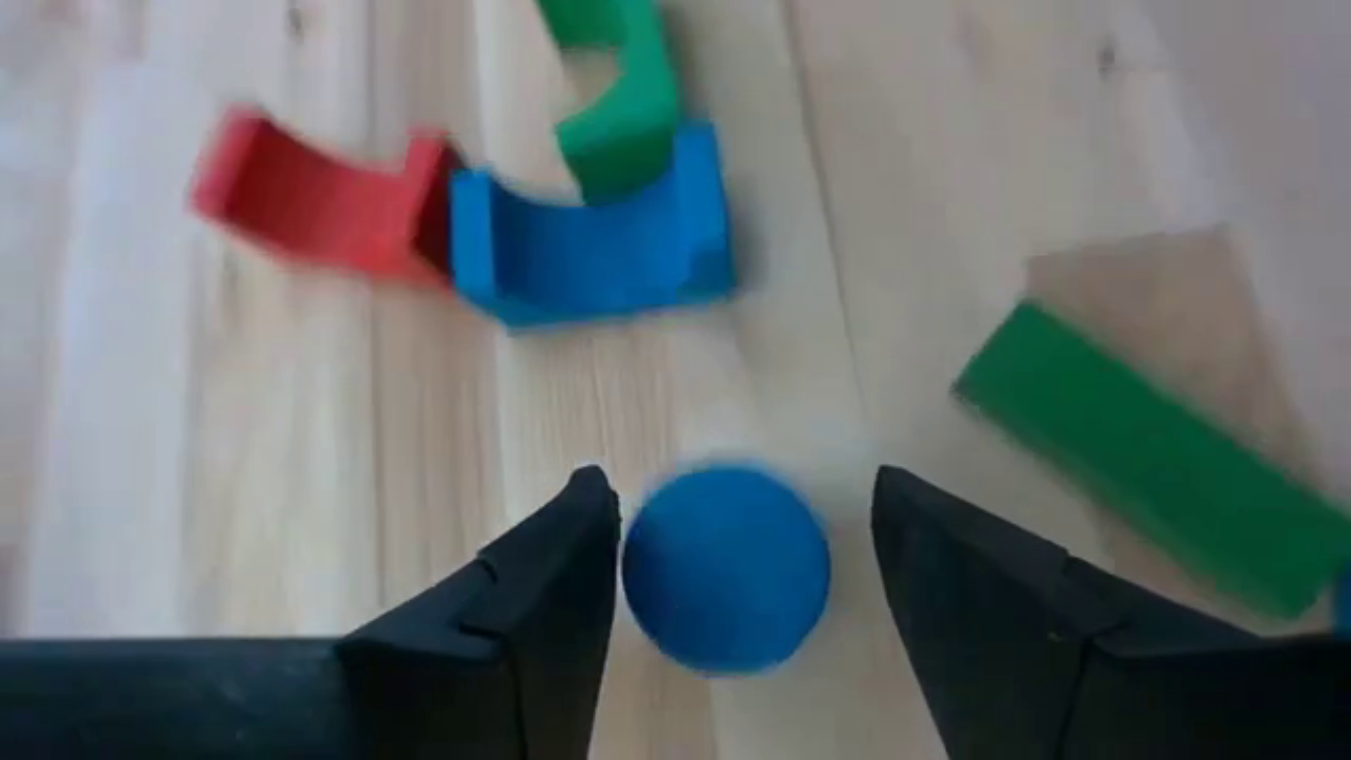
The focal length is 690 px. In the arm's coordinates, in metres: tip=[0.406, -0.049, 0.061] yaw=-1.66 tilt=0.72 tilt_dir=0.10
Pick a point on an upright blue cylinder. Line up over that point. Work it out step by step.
Upright blue cylinder: at (725, 568)
Where the gripper would land: (745, 506)
Offset right in the picture ≈ -0.002 m
Offset up in the picture ≈ -0.011 m
Picture right, in the arm's axes = (cos(yaw), sin(yaw)) = (cos(-1.66), sin(-1.66)) = (-0.089, -0.996)
Picture up, in the arm's axes = (-sin(yaw), cos(yaw)) = (0.996, -0.089)
Move = offset right · picture right + offset up · picture up = -0.002 · (-0.089, -0.996) + (-0.011) · (0.996, -0.089) = (-0.011, 0.003) m
Goal = tip + move = (0.406, -0.049) + (-0.011, 0.003) = (0.395, -0.046) m
Distance to move = √((-0.011)² + 0.003²) = 0.011 m
Lined up already (within 0.02 m)? 0.011 < 0.02, so yes
